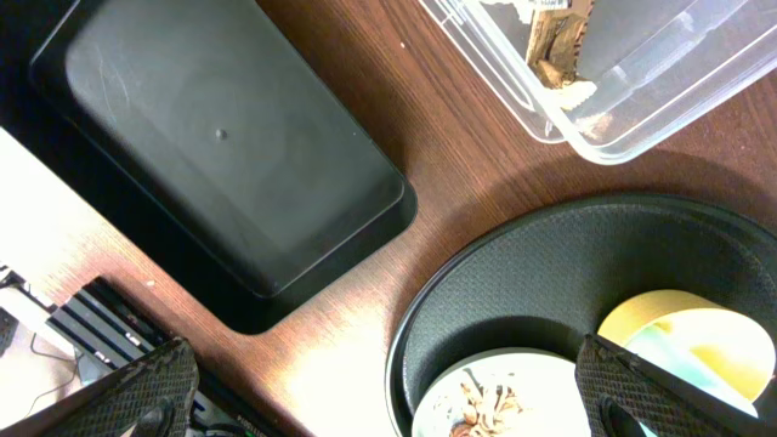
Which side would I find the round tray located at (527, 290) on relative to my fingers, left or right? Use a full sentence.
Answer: With the gripper as reference, the round tray located at (527, 290) sits to the right.
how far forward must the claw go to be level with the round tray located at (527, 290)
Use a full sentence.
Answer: The forward distance from the fingertips along the approach axis to the round tray located at (527, 290) is 0.201 meters.
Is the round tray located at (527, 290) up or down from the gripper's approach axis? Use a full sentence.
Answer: In gripper coordinates, the vertical direction toward the round tray located at (527, 290) is down.
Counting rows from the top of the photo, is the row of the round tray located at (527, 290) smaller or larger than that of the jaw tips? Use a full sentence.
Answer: The row number is smaller for the round tray located at (527, 290).
